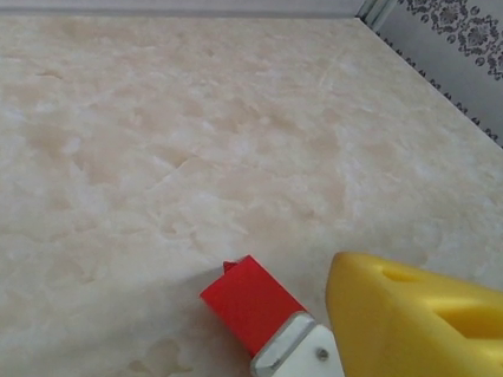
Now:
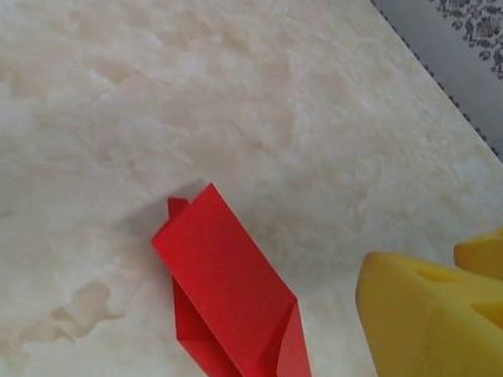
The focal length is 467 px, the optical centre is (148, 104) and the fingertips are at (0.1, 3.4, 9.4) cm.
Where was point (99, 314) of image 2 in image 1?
[170, 368]
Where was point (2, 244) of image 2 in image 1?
[87, 305]
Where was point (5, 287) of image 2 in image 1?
[91, 342]
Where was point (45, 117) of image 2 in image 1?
[117, 198]
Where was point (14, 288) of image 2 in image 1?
[98, 343]
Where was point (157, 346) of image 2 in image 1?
out of view
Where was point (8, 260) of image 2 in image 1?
[92, 319]
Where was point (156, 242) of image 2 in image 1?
[205, 297]
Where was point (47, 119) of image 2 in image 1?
[119, 200]
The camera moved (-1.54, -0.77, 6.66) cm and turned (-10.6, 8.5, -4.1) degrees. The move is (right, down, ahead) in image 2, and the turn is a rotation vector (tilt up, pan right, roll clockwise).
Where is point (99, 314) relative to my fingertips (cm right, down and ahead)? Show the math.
In image 1: (170, 368)
Lens distortion: small
Corrected for the turn = (170, 368) rotated by (10.6, -8.5, 4.1) degrees = (87, 263)
Disparity in y = 263 - 314 = -51 px
Pixels from centre = 263 - 104 = 159 px
Depth = (focal length * move down - pixels from centre * move ahead) / disparity = (467 * (-0.77) - 159 * 6.66) / (-51) = (-359.59 - 1058.94) / (-51) = -1418.53 / (-51) = 27.8 cm
Right of the camera = (x - centre x) * depth / focal length = (99 - 148) * 27.8 / 467 = -2.9 cm
Down from the camera = (y - centre y) * depth / focal length = (314 - 104) * 27.8 / 467 = 12.5 cm
Offset = (right, down, depth) - fingertips = (-2.9, 12.5, 27.8) - (0.1, 3.4, 9.4) = (-3.0, 9.1, 18.4) cm
Would closing now pinch that exact spot? no
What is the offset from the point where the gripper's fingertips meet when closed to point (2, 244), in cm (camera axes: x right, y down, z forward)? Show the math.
In image 1: (87, 305)
Lens distortion: small
Corrected for the turn = (87, 305) rotated by (10.6, -8.5, 4.1) degrees = (9, 207)
Disparity in y = 207 - 244 = -37 px
Pixels from centre = 207 - 104 = 103 px
Depth = (focal length * move down - pixels from centre * move ahead) / disparity = (467 * (-0.77) - 103 * 6.66) / (-37) = (-359.59 - 685.98) / (-37) = -1045.57 / (-37) = 28.3 cm
Right of the camera = (x - centre x) * depth / focal length = (2 - 148) * 28.3 / 467 = -8.8 cm
Down from the camera = (y - centre y) * depth / focal length = (244 - 104) * 28.3 / 467 = 8.5 cm
Offset = (right, down, depth) - fingertips = (-8.8, 8.5, 28.3) - (0.1, 3.4, 9.4) = (-8.9, 5.1, 18.9) cm
Would closing now pinch that exact spot? no
